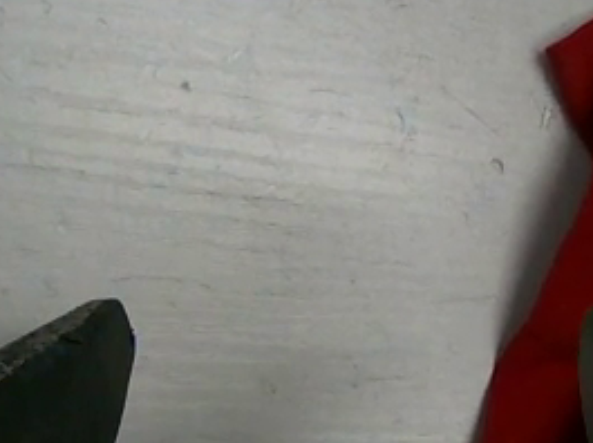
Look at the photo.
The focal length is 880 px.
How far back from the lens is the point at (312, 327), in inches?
8.0 in.
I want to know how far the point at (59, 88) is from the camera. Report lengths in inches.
7.4 in.
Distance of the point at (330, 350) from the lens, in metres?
0.204 m.
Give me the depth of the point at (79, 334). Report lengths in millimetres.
131 mm.
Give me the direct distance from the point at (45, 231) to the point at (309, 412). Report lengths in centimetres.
7.0 cm.
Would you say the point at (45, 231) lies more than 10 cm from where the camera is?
Yes.
